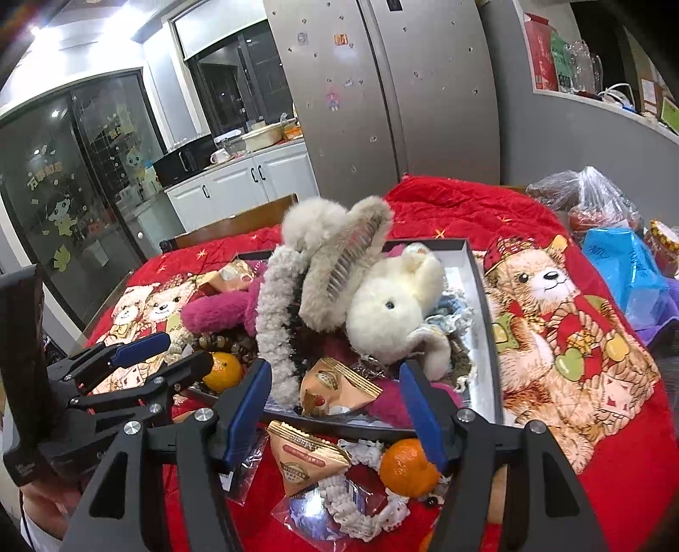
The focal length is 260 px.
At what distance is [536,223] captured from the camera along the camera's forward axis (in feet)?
1.00

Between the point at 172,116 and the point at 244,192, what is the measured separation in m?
1.16

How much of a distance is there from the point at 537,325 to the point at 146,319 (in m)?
0.56

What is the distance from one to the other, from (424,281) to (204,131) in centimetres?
233.1

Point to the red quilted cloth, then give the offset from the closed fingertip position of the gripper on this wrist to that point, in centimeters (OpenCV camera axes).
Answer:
(531, 212), offset (32.1, -16.8, 19.3)

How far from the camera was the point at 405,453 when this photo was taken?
12.6 centimetres

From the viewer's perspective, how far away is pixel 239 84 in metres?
1.48

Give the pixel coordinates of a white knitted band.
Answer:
(361,501)

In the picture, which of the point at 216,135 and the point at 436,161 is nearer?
the point at 436,161

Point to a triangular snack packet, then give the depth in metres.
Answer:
[304, 461], 0.142 metres

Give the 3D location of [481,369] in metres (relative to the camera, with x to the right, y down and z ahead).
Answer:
(0.114, 0.059, 0.172)

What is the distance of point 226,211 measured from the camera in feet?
5.79

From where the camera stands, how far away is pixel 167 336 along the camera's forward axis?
7.61 inches

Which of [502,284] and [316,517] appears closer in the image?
[316,517]

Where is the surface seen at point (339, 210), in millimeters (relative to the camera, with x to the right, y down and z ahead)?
(4, -60, 184)

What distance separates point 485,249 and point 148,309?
54.8 centimetres

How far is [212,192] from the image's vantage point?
1.66m

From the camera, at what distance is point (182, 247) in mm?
648

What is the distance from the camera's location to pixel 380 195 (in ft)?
3.84

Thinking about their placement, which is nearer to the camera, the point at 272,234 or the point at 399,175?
the point at 272,234

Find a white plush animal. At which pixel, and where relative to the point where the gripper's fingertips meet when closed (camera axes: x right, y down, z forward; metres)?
[393, 308], offset (0.037, -0.027, 0.035)
